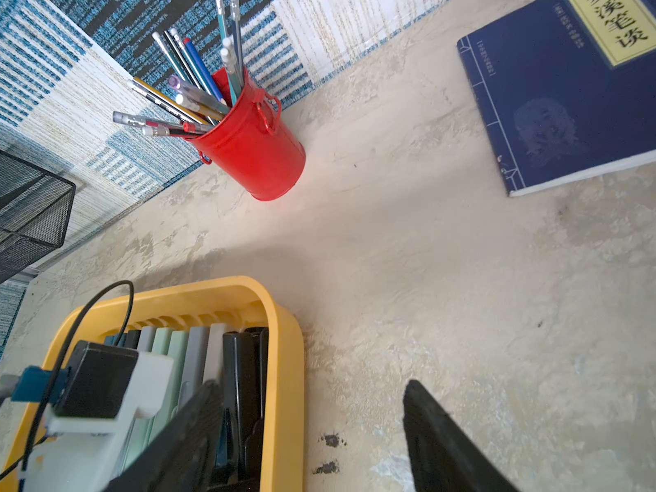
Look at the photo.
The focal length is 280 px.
Would the yellow label located at <626, 29> remain out ahead of the end effector after it moves 30cm forward?
(1) No (2) Yes
1
How big is the gap between the gripper tips and the dark blue book located at <588, 76>?
(1) 48.7cm (2) 18.9cm (3) 30.3cm
3
Should you shift left or right to be lined up with the yellow label located at <626, 29>?
(1) right (2) left
1
Which way, up or down in the wrist camera picture, should the jaws move so they point straight at the yellow label located at <626, 29>?
(1) up (2) down
1
